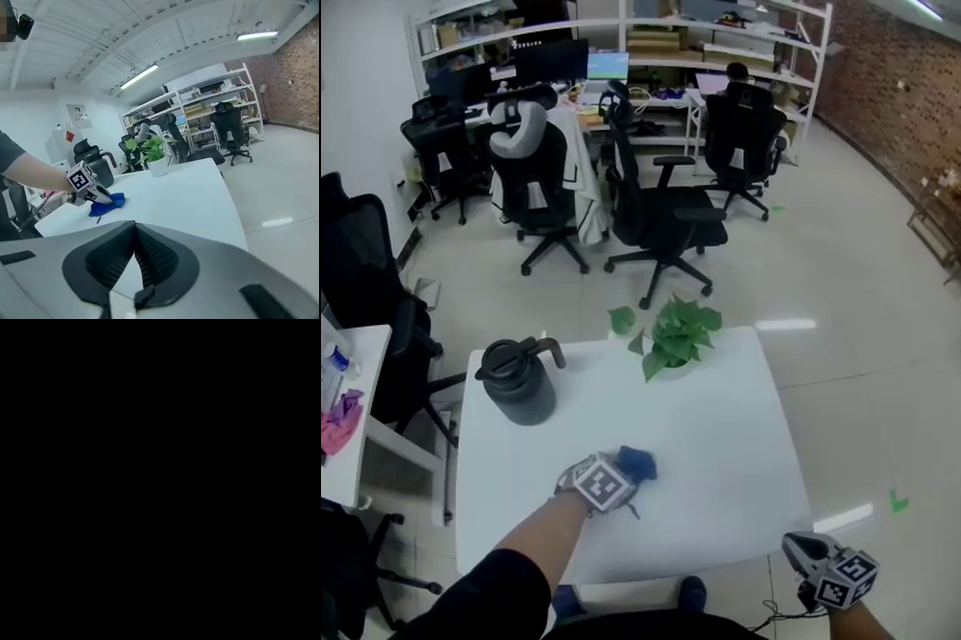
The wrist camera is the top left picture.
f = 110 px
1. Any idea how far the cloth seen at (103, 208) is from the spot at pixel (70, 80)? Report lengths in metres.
3.04
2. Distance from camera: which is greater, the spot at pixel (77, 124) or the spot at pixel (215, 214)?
spot at pixel (77, 124)
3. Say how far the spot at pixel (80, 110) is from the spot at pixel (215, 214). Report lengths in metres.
2.80
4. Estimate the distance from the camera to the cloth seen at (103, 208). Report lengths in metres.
0.37
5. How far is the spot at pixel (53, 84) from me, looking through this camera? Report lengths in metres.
1.54
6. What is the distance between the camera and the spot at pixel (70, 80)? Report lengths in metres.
1.80
